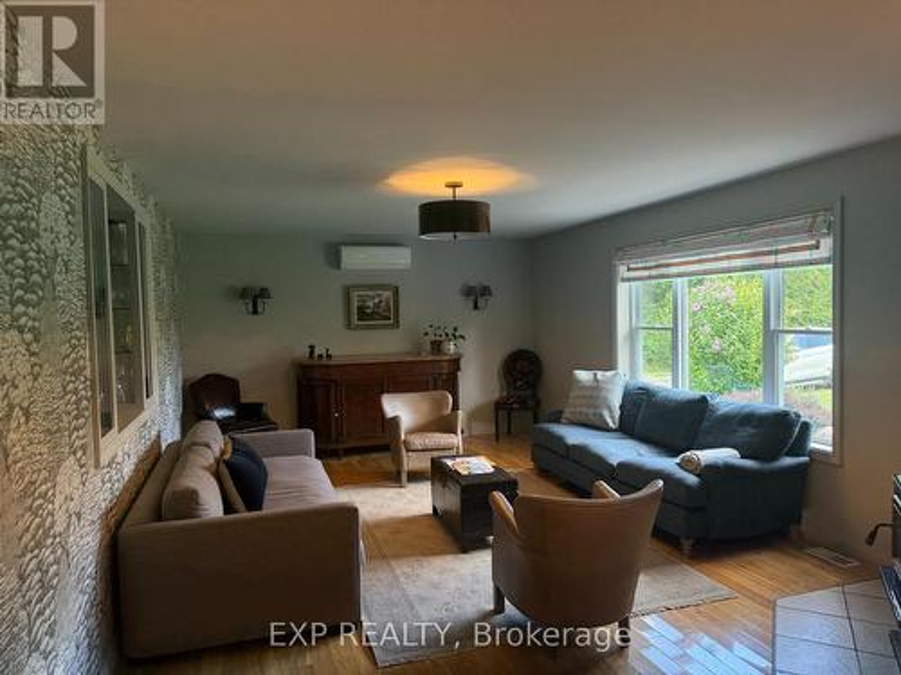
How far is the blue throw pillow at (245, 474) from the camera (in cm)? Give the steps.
Endpoints: (230, 438), (262, 508)
True size ≈ 38.5 cm
Size in pixels = √((262 - 230)² + (508 - 438)²) = 77 px
Focal length ≈ 610 px
Distance = focal length × true size / size in pixels = 610 × 38.5 / 77 = 305.0 cm
